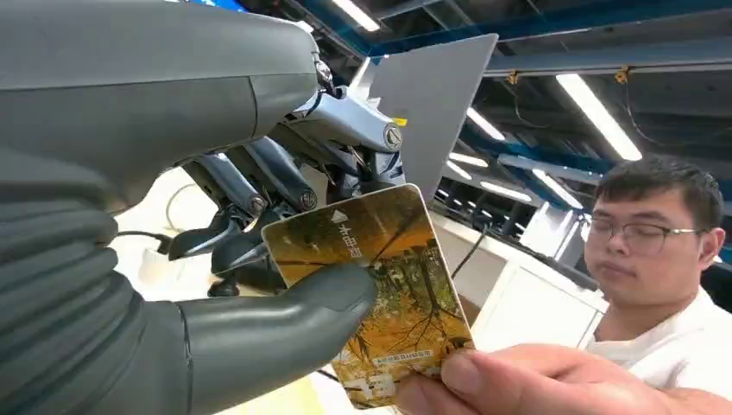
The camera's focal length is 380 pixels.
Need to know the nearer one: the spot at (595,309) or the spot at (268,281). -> the spot at (595,309)
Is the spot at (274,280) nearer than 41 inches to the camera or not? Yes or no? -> yes
